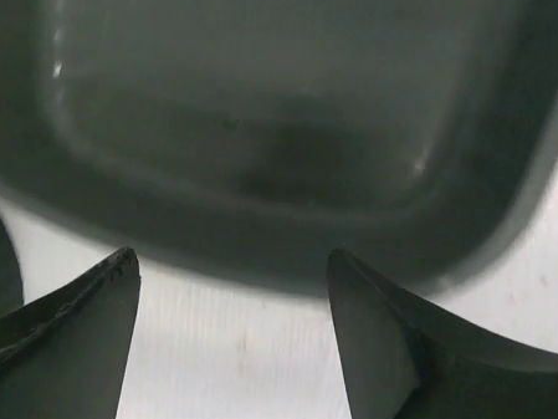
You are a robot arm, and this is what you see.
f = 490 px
I want to know how far the surface at (x=172, y=378) is from the surface at (x=252, y=163). [mm]
139
If I'm looking through this camera, how far away is the surface at (x=408, y=92), in mm?
227
What distance separates the surface at (x=170, y=27) from the camera, in mm?
243
Please report the distance between the lens and the surface at (x=252, y=163). [mm]
249
Tell me the distance from the viewpoint to the surface at (x=290, y=6). [mm]
230
Please report how much more distance separates the camera from the surface at (x=172, y=378) than from the surface at (x=521, y=62). [mm]
86
